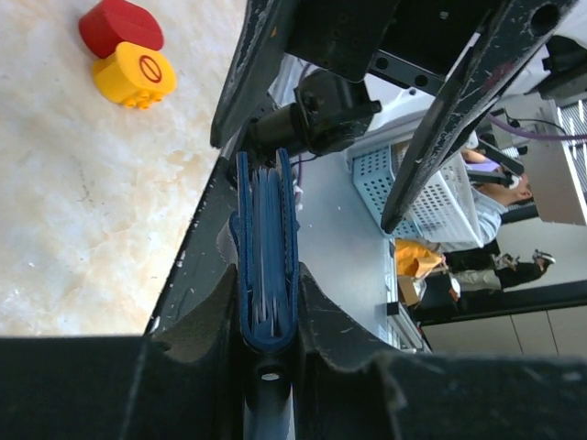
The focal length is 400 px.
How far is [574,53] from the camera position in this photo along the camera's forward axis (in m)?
0.422

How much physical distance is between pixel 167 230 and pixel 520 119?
35.52 inches

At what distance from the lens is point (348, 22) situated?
0.174m

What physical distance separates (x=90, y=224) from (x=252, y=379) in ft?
0.725

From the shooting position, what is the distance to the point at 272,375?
9.6 cm

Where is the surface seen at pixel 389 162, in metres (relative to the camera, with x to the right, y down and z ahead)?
(0.192, -0.115, 0.812)

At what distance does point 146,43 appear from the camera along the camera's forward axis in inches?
12.68

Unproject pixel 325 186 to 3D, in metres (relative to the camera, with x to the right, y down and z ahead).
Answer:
(0.054, -0.058, 0.696)

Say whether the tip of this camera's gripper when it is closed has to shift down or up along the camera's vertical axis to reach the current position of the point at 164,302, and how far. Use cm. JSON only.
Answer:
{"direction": "down", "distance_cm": 4.6}

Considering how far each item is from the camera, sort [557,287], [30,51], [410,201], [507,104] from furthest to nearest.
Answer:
1. [557,287]
2. [507,104]
3. [30,51]
4. [410,201]

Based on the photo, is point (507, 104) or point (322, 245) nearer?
point (322, 245)

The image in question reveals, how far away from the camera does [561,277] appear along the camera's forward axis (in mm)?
4033

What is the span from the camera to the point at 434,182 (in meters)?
0.769

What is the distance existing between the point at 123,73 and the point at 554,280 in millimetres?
4674

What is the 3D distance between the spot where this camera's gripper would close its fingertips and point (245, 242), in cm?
4.1

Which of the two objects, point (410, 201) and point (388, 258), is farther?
point (388, 258)

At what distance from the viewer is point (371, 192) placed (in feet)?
2.758

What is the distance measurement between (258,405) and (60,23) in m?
0.321

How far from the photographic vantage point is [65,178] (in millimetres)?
260

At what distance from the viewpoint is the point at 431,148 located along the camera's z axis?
13.6cm

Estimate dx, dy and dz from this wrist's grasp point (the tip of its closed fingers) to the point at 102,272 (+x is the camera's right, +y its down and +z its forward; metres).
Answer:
(-0.124, 0.017, 0.118)

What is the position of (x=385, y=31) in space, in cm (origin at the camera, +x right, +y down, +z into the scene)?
(3.9, -8.1, 17.2)

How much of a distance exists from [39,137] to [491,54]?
0.857 ft

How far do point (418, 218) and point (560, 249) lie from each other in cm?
409.3

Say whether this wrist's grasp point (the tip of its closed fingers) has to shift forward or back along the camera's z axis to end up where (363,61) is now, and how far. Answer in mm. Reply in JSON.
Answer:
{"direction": "forward", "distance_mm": 35}

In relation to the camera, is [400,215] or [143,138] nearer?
[400,215]

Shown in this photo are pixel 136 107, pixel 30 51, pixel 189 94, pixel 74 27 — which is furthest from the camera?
pixel 189 94
